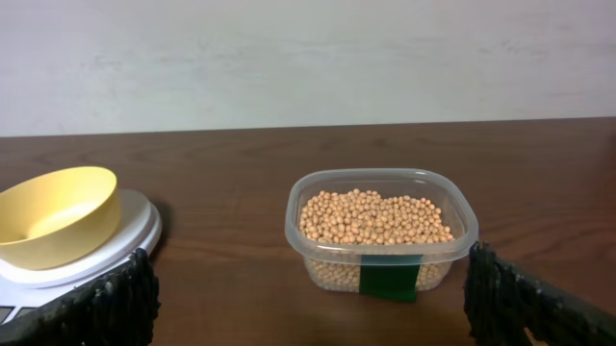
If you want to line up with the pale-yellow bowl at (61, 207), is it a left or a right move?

left

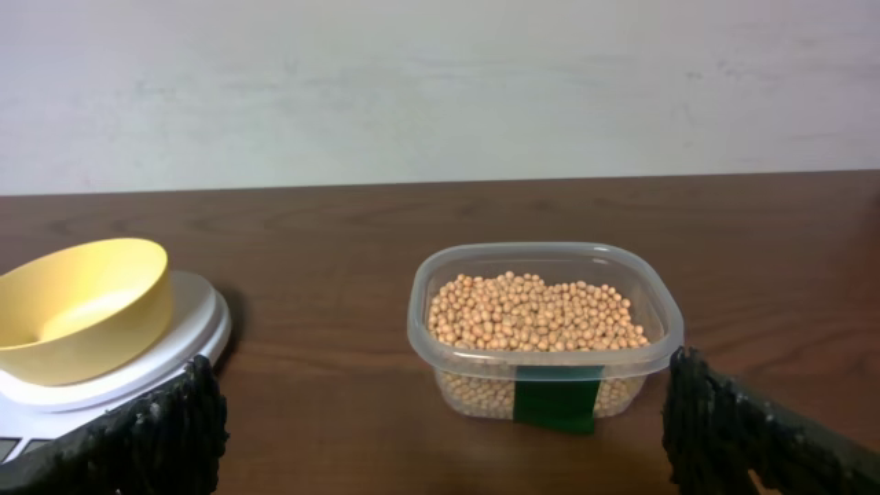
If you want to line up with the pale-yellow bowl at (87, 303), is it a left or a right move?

left

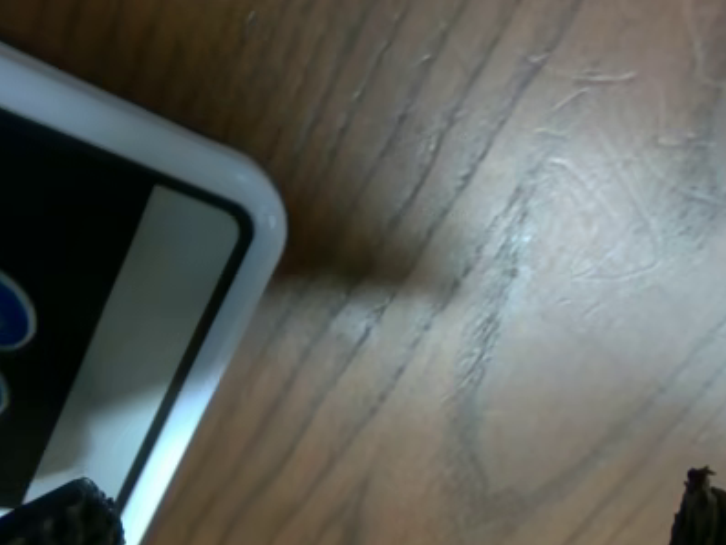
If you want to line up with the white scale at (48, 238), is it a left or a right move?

left

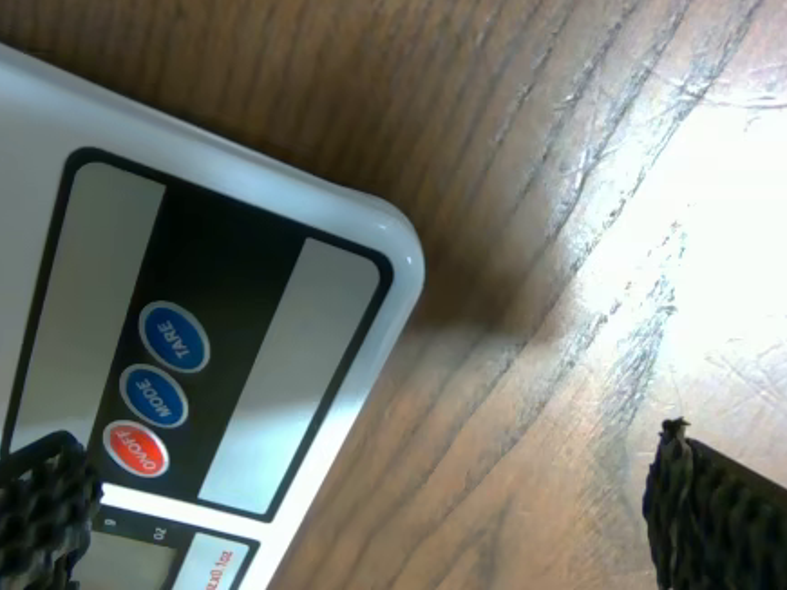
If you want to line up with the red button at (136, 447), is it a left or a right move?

left

